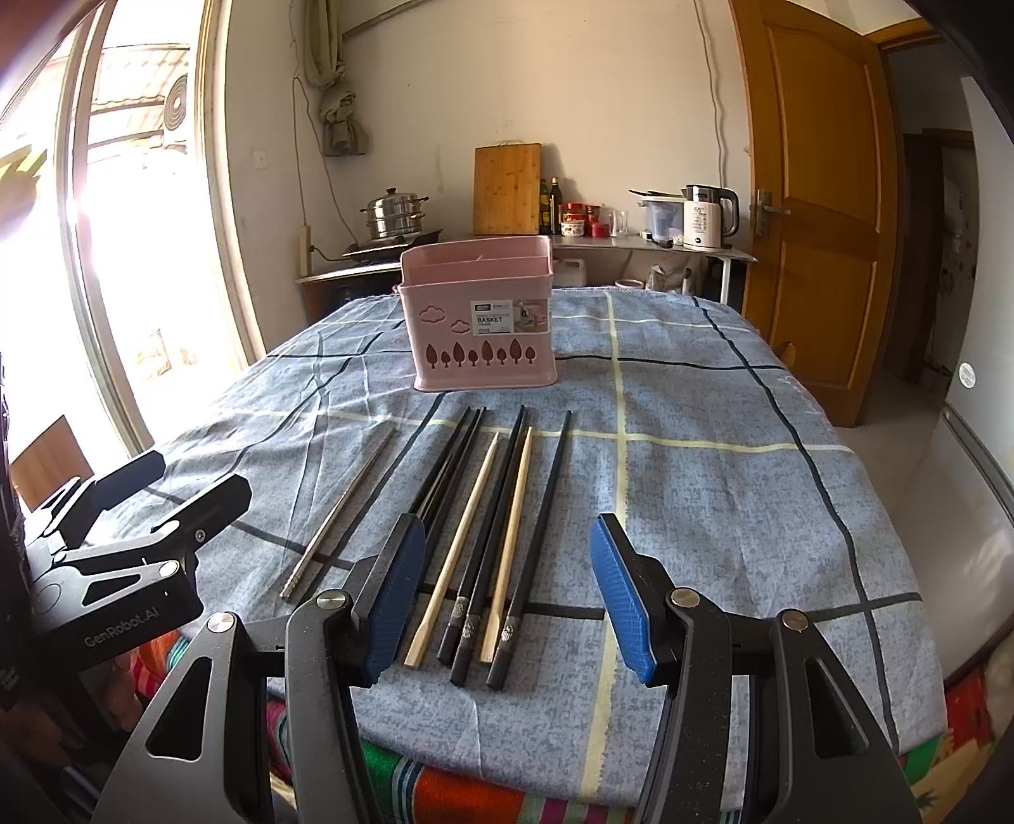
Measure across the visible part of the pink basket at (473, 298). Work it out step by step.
Actual size ≈ 13.7 cm
Opposite edges: (406, 317), (549, 310)
Size in the image = √((549 - 406)² + (317 - 310)²) = 143 px
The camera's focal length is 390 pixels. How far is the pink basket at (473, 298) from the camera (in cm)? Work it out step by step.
Depth = focal length × actual size / size in the image = 390 × 13.7 / 143 = 37.4 cm
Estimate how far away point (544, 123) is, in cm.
134.2
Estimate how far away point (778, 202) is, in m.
0.99
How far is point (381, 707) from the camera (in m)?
0.14
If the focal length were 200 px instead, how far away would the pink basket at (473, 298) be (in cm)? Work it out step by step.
Depth = focal length × actual size / size in the image = 200 × 13.7 / 143 = 19.2 cm
